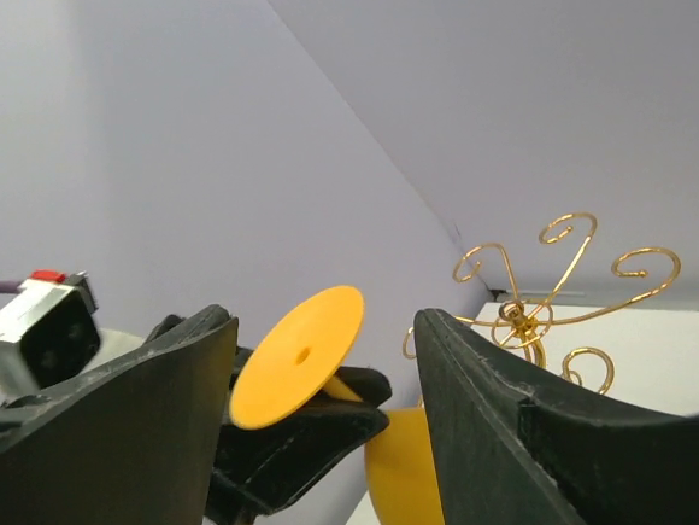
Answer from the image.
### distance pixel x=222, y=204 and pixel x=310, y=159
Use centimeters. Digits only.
18.0

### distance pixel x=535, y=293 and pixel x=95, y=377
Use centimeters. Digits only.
96.1

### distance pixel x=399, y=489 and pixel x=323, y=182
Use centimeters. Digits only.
66.3

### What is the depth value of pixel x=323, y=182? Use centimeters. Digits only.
83.2

